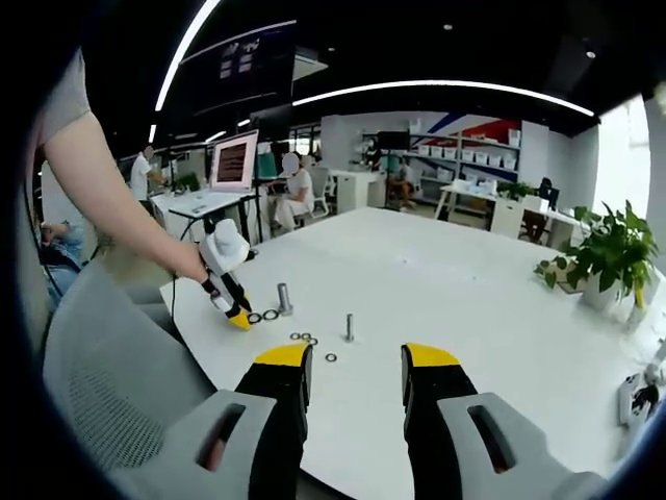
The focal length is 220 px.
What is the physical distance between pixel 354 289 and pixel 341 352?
0.657 ft

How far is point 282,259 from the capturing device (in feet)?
2.159

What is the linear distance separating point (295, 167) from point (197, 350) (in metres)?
2.352

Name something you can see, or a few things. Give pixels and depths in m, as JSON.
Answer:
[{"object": "stud", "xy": [282, 299], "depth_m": 0.416}]

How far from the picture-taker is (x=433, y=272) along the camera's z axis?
0.605 m

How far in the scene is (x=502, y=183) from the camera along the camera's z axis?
2.724 metres

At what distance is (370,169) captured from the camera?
4703 millimetres

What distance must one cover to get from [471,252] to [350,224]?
544 millimetres

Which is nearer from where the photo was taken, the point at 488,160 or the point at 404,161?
the point at 488,160

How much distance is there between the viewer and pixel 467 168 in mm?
4438

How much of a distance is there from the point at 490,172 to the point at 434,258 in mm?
4906

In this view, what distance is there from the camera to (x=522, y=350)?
0.984ft

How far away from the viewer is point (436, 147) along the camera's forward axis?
4743 mm

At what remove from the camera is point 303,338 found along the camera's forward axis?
1.215 ft

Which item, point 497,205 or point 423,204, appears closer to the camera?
point 497,205

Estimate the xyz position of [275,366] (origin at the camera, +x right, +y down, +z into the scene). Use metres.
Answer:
(-0.031, 0.049, 0.079)

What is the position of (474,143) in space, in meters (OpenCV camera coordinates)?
(2.951, -2.508, 4.189)

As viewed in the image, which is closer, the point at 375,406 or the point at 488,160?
the point at 375,406
